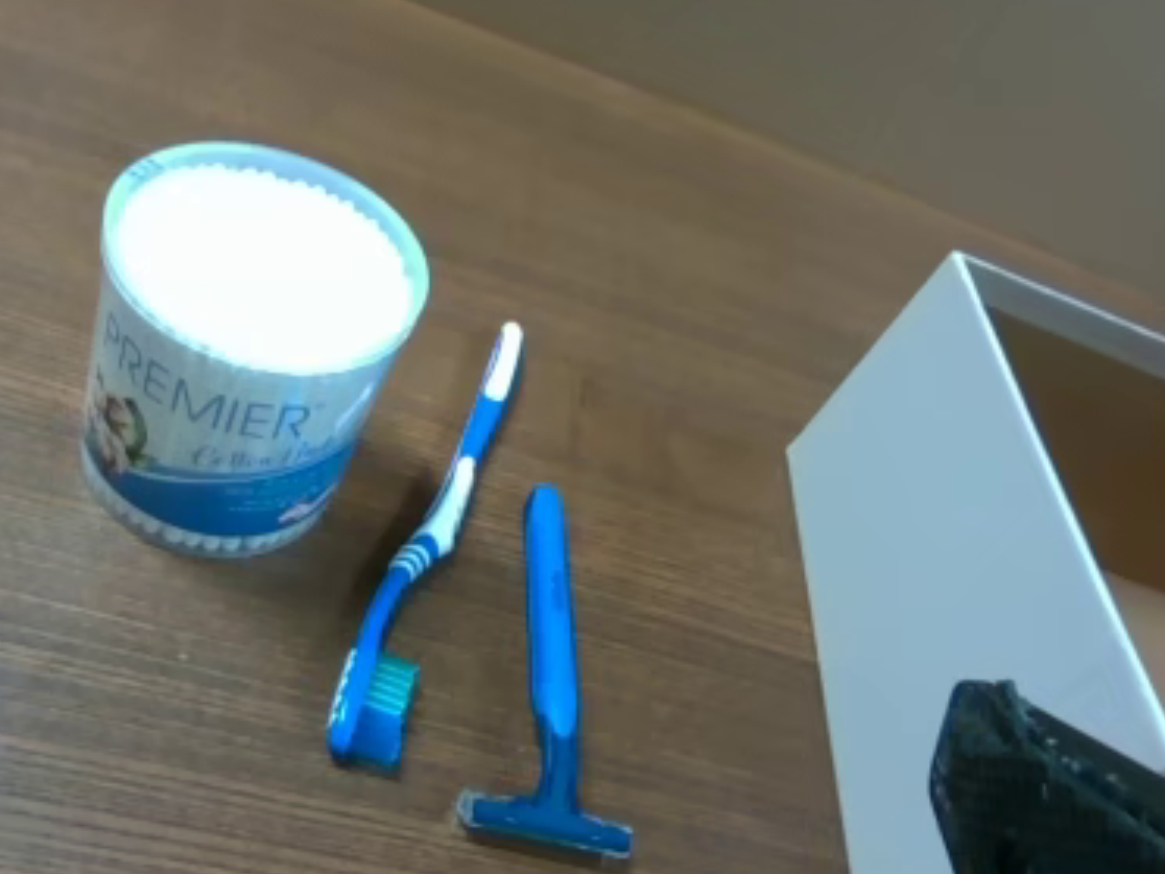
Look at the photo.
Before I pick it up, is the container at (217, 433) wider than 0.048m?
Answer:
Yes
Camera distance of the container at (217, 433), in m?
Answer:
Looks like 0.238m.
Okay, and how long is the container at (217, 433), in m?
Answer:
My estimate is 0.108m.
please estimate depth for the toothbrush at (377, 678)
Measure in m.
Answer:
It's 0.254m away.
